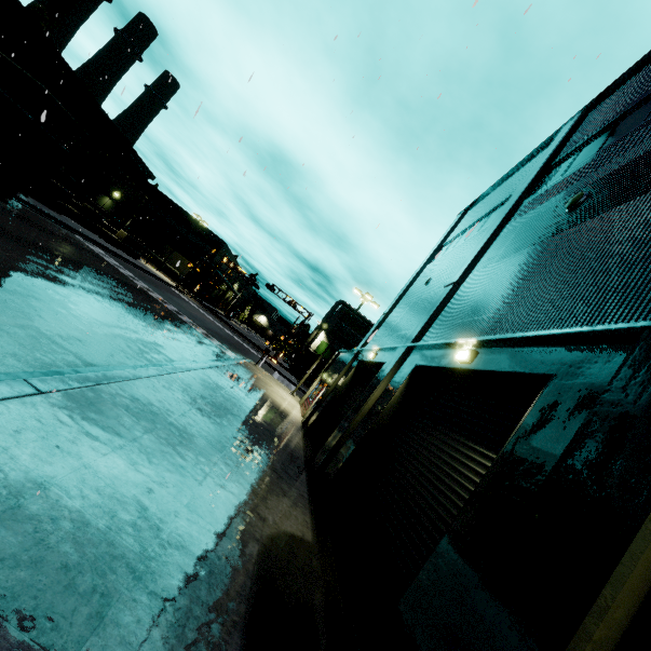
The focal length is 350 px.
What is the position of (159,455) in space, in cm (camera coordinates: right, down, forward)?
(-265, 207, 541)

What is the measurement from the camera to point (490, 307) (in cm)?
771

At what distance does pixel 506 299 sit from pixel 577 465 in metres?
4.80

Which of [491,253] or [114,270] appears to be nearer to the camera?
[491,253]

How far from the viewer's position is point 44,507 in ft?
10.4

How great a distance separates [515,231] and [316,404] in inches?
475

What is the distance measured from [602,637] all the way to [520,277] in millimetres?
6416

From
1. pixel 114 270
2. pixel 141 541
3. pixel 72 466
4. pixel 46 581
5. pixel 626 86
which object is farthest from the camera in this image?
pixel 114 270

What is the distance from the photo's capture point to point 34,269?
10463mm

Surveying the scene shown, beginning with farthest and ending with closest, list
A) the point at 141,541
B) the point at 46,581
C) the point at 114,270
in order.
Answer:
the point at 114,270 > the point at 141,541 > the point at 46,581

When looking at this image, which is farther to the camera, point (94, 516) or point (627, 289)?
point (627, 289)

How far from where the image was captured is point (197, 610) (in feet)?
10.9

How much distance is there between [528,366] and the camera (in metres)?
5.05

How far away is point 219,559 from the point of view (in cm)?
422

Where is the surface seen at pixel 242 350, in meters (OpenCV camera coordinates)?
(-8.55, 2.58, 35.20)

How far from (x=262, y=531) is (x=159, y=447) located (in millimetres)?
2187

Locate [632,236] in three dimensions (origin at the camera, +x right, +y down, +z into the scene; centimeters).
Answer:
(439, -126, 506)

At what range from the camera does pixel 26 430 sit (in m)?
3.88

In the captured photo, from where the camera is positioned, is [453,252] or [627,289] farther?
[453,252]

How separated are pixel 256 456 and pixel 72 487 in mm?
5292

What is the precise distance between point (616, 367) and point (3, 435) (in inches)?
258

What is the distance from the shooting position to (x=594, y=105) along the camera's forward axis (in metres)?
11.5

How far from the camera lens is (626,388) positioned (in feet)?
10.5
